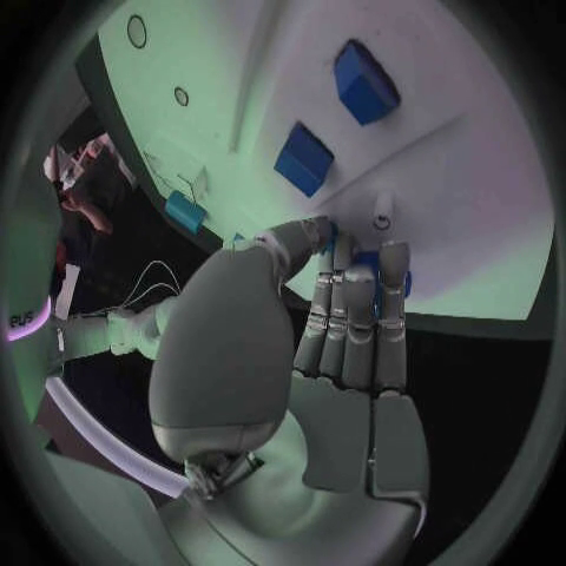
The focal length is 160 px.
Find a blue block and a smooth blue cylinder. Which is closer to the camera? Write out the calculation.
Blue block: at (303, 159), depth ≈ 5.9 cm
Smooth blue cylinder: at (188, 212), depth ≈ 19.2 cm
Comparison: 5.9 < 19.2
Closer: blue block
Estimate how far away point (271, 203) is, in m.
0.126
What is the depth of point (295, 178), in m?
0.065
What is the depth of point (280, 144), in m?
0.076
